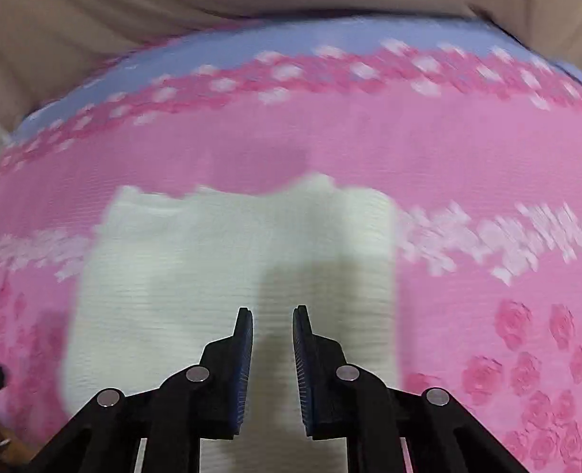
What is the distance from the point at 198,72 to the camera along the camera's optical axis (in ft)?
1.318

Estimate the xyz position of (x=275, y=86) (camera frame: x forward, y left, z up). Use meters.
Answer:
(0.343, 0.018, 0.192)

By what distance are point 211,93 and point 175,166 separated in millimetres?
138

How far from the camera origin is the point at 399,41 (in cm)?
36.3

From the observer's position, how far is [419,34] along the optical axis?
0.371 meters

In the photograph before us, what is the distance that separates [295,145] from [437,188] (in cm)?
14.3

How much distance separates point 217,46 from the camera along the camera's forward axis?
17.46 inches

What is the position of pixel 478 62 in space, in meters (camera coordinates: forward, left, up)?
(0.320, -0.287, 0.262)

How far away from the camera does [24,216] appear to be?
1.095 feet

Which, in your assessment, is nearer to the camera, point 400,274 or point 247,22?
point 400,274

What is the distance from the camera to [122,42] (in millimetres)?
544

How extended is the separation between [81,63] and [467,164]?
2.926ft

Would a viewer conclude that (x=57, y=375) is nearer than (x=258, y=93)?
Yes

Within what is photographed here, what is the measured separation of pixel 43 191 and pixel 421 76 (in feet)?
1.926

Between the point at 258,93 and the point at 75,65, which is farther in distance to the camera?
the point at 75,65

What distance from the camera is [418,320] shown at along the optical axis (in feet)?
0.630

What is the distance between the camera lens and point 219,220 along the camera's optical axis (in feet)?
0.787

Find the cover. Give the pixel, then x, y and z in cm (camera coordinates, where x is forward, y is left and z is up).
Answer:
(464, 153), at (25.1, -17.4, 8.3)

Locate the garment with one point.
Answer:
(188, 286)
